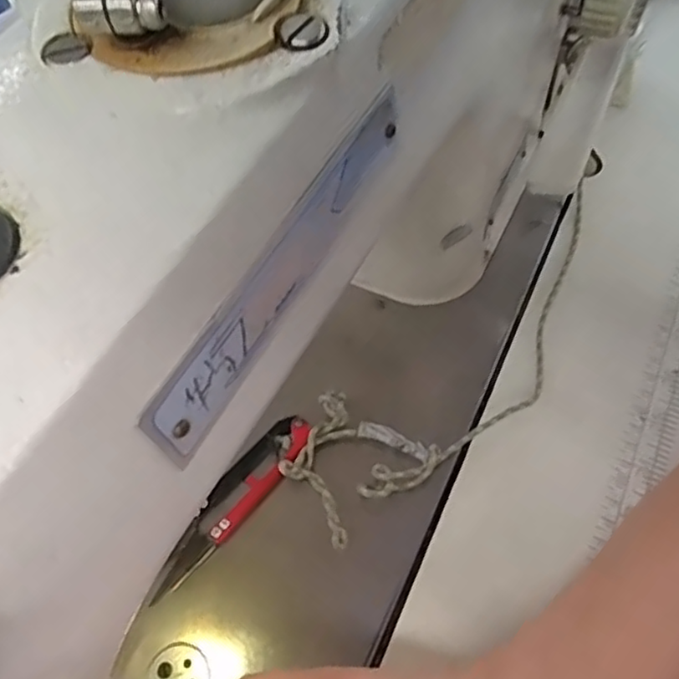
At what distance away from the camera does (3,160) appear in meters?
0.13

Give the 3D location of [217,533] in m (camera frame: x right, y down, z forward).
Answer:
(-0.056, 0.090, 0.308)

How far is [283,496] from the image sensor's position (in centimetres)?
31.5

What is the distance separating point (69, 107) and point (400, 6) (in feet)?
0.27

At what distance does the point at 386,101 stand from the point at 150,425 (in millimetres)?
99

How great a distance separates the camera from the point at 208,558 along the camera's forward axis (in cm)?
30.6

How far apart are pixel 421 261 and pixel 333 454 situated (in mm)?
111

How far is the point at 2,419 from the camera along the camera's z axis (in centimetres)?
10.8

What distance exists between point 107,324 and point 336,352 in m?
0.25

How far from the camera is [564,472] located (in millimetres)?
315

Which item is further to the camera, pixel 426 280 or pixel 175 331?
pixel 426 280

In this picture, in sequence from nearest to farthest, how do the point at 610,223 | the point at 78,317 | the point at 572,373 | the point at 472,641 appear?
the point at 78,317, the point at 472,641, the point at 572,373, the point at 610,223

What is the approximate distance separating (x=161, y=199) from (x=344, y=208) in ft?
0.17

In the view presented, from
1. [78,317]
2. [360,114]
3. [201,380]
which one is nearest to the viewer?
[78,317]

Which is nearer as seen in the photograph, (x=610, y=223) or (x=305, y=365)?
(x=305, y=365)

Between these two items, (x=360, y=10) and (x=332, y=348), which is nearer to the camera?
(x=360, y=10)

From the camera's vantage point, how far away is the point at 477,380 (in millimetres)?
452

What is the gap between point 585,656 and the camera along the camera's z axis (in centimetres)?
23.4

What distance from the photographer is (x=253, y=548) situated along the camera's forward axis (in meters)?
0.30

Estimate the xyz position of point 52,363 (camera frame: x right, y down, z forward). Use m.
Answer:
(-0.048, 0.004, 0.112)

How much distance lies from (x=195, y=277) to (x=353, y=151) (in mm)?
57

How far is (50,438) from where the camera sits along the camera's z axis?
0.11m

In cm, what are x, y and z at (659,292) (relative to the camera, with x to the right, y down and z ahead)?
(17.7, -2.6, 36.6)
